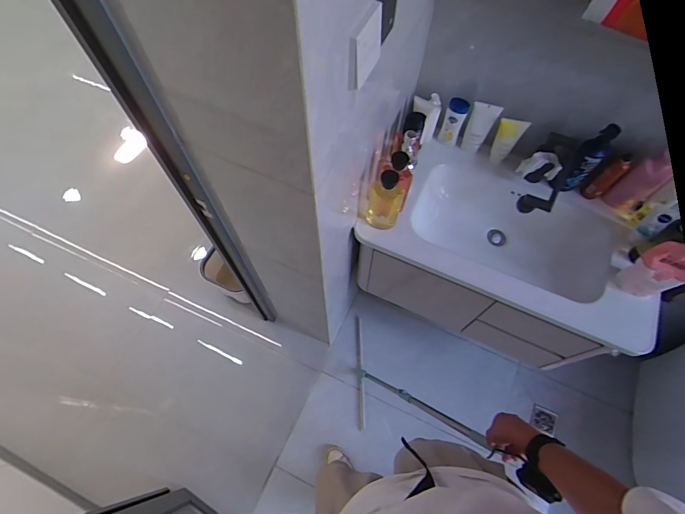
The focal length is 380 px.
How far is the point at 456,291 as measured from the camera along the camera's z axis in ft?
3.879

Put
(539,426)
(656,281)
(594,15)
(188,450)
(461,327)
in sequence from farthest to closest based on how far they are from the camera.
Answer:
(539,426)
(188,450)
(461,327)
(656,281)
(594,15)

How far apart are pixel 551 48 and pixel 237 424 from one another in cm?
182.9

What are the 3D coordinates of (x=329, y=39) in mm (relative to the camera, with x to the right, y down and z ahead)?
(-15, -262, 454)

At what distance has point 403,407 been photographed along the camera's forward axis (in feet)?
5.781

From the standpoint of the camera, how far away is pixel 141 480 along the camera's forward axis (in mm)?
1592

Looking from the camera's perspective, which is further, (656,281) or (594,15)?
(656,281)

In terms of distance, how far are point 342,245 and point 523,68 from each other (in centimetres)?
69.6

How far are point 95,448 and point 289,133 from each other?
1.751 meters

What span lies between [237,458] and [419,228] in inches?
50.77

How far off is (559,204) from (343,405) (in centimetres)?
124.5

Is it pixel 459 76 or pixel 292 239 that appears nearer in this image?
pixel 292 239

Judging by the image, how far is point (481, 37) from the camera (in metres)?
1.047

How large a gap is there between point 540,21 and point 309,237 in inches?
28.68

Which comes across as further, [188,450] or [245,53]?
[188,450]

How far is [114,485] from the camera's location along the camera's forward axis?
1.584 m

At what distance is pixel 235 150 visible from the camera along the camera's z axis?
64.1 cm

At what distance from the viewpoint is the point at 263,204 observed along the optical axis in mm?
788

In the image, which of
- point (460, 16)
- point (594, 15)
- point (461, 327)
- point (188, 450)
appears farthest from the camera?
point (188, 450)

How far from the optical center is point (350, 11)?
0.477 meters

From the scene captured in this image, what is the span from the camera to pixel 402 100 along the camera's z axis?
3.687 feet

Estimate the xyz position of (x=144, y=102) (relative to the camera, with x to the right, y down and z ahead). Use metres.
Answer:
(-0.320, -0.250, 0.612)

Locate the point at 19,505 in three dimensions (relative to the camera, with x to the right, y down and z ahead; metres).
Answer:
(-1.223, 0.941, 1.434)
